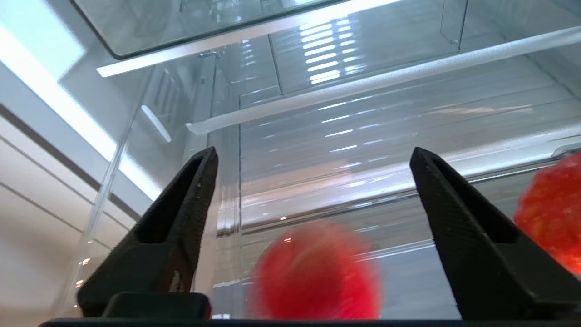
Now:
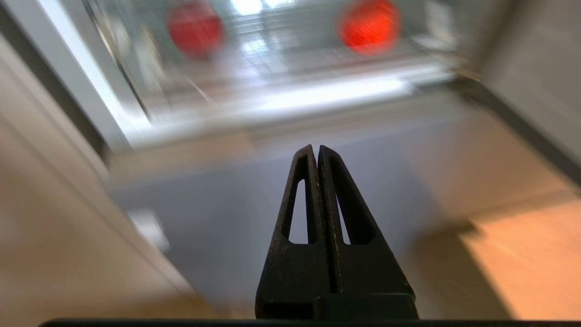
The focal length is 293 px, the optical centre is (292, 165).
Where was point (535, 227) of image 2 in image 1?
out of view
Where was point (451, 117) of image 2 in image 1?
out of view
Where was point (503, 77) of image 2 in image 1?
out of view
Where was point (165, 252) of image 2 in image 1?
out of view
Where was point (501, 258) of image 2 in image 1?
out of view
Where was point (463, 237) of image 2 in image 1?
out of view
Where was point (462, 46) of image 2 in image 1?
out of view
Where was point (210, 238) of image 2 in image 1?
out of view
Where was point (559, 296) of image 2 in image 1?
out of view
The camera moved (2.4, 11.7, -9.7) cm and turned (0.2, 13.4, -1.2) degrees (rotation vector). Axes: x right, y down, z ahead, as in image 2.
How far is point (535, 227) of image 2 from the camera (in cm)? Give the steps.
Same point in image 1: out of view, so can't triangulate
Depth by eye ≈ 110.8 cm
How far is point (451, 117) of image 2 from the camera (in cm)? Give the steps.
Same point in image 1: out of view, so can't triangulate
Depth by eye ≈ 42.4 cm
